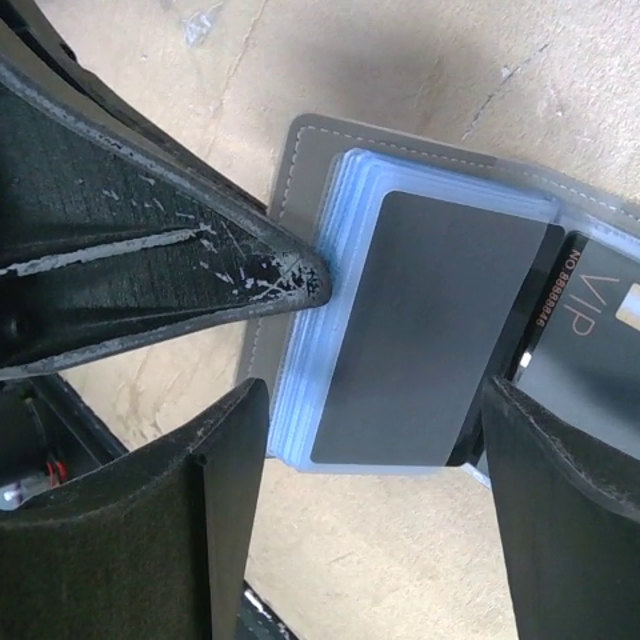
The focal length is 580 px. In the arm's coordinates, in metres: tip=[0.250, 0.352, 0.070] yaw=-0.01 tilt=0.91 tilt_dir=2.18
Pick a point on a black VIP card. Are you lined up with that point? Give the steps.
Black VIP card: at (638, 347)
Going straight down, the gripper lands at: (417, 371)
Error right in the image ~ 0.051 m
Error up in the image ~ 0.009 m
Image right, in the arm's axes = (cos(yaw), sin(yaw)) = (cos(-0.01), sin(-0.01)) = (1.000, -0.010)
Image up, in the arm's axes = (-sin(yaw), cos(yaw)) = (0.010, 1.000)
Move = error right * image right + error up * image up = 0.051 * (1.000, -0.010) + 0.009 * (0.010, 1.000) = (0.051, 0.008) m
New position = tip + move = (0.250, 0.352) + (0.051, 0.008) = (0.301, 0.360) m
Length of the move = sqrt(0.051**2 + 0.008**2) = 0.052 m
Lined up (within 0.02 m)? 0.052 >= 0.02, so no
